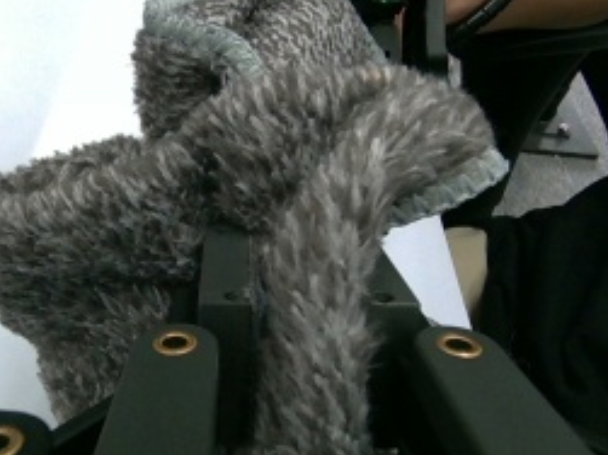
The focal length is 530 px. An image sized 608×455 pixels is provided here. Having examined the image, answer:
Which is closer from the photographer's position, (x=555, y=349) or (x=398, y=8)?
(x=398, y=8)

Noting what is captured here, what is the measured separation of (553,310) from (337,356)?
32.4 centimetres

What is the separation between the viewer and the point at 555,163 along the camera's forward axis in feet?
4.59

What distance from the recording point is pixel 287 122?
8.7 cm

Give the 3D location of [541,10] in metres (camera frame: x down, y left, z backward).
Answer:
(-0.149, -0.161, -0.381)

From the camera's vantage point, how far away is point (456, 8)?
0.31 meters

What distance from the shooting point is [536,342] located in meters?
0.34

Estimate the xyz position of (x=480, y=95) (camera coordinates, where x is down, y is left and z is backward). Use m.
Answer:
(-0.117, -0.154, -0.487)

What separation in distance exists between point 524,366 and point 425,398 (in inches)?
11.84

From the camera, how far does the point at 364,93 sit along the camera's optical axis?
0.09 meters

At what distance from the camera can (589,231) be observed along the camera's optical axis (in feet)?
1.35

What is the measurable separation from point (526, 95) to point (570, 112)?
1.16 meters

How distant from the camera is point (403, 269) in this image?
28.5cm

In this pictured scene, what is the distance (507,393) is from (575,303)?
33.1cm

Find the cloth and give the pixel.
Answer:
[257,177]

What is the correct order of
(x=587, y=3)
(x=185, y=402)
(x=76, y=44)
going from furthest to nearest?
(x=587, y=3)
(x=76, y=44)
(x=185, y=402)

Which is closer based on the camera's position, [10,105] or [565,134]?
[10,105]

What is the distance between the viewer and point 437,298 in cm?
27.7
